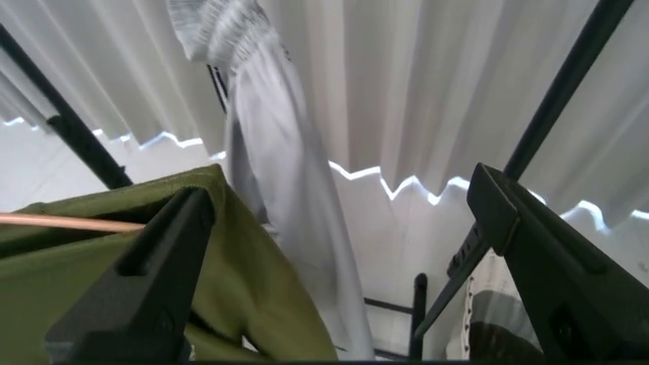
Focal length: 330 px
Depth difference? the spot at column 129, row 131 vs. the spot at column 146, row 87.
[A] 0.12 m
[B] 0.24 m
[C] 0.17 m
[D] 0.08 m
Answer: B
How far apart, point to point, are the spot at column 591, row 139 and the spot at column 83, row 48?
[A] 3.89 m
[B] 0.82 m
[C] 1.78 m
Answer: C
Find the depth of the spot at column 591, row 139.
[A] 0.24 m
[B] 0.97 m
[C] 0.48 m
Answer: B
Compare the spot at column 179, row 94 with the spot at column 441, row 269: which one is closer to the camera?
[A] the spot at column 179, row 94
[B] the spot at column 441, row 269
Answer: B
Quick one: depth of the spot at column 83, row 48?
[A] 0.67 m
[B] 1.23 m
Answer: B
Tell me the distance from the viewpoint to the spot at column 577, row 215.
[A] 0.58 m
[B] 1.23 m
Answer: B
